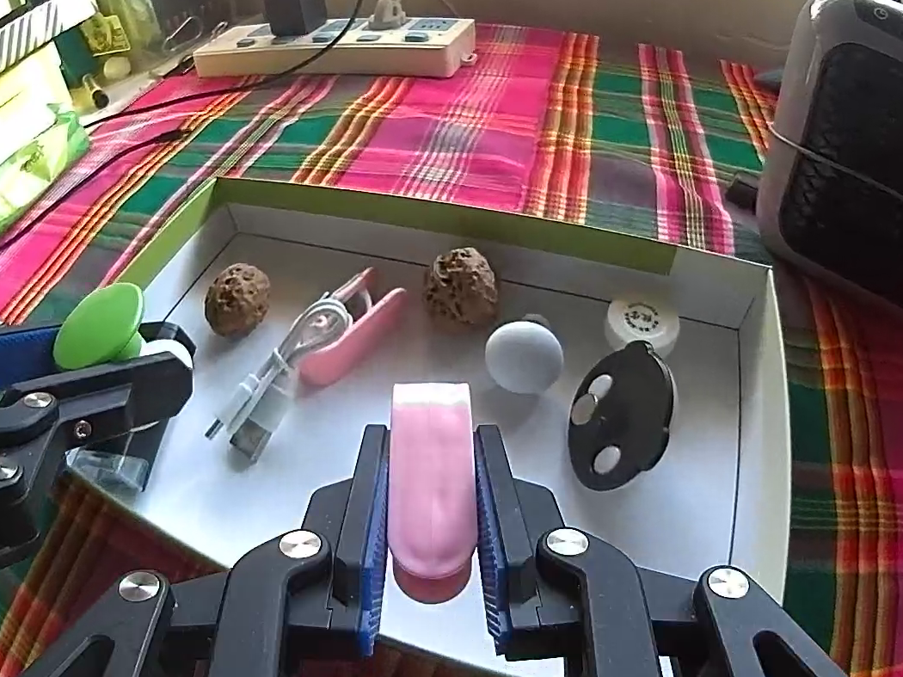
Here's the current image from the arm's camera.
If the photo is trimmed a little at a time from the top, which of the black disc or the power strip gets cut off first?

the power strip

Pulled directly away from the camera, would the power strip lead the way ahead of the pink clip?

yes

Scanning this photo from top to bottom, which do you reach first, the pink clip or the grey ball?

the grey ball

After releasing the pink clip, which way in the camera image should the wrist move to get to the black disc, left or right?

right

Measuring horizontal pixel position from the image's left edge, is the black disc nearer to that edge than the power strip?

no

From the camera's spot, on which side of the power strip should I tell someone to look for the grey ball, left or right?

right

